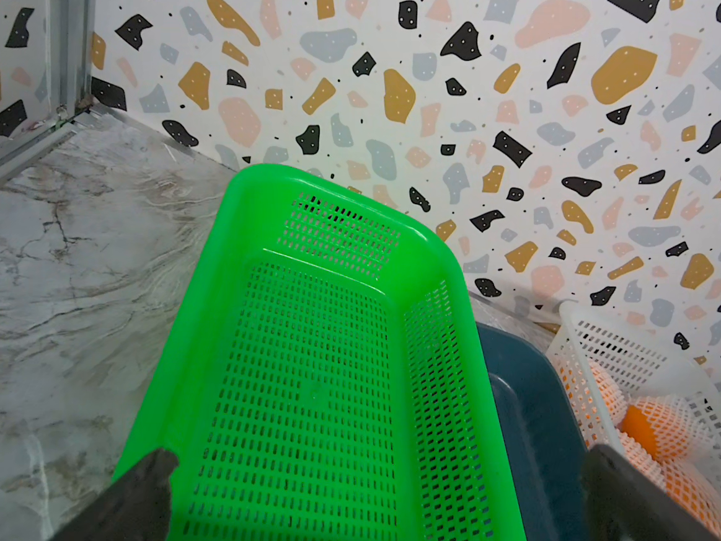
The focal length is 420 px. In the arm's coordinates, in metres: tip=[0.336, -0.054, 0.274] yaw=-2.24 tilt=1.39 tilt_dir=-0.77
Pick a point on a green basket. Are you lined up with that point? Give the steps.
Green basket: pixel (237, 208)
Going straight down, the gripper lands: below the image
Offset right in the image ≈ -0.054 m
Offset up in the image ≈ 0.263 m
Image right, in the arm's axes = (cos(yaw), sin(yaw)) = (cos(-2.24), sin(-2.24)) = (-0.620, -0.784)
Image up, in the arm's axes = (-sin(yaw), cos(yaw)) = (0.784, -0.620)
Move = offset right × image right + offset up × image up = -0.054 × (-0.620, -0.784) + 0.263 × (0.784, -0.620) = (0.240, -0.121) m
Target = tip + move = (0.336, -0.054) + (0.240, -0.121) = (0.576, -0.175) m
Distance to move = √(0.240² + (-0.121)²) = 0.269 m
Lined up (within 0.02 m)? 0.269 ≥ 0.02, so no
